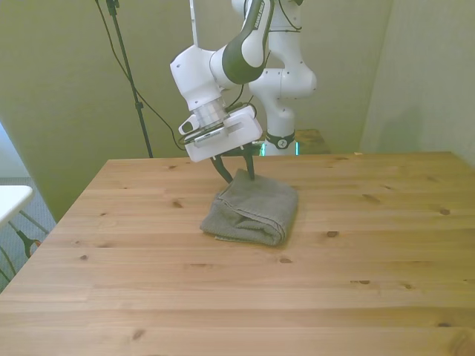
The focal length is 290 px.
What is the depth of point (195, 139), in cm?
74.1
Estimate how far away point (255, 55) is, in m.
0.63
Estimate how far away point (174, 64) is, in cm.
65.2
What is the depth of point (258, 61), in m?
0.64
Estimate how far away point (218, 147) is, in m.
0.73
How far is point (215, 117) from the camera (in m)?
0.68
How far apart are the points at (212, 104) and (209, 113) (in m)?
0.02
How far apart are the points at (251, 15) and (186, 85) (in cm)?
21.4
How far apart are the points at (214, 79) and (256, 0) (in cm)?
19.9
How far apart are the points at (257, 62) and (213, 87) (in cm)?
11.5
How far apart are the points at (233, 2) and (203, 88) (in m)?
0.28
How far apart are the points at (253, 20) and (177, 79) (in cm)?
21.4
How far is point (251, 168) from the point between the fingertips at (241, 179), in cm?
4.7
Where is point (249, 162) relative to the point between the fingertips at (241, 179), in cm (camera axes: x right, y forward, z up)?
1.8, -4.0, 4.5
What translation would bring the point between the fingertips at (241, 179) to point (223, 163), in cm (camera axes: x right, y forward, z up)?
-4.9, -0.2, 4.3
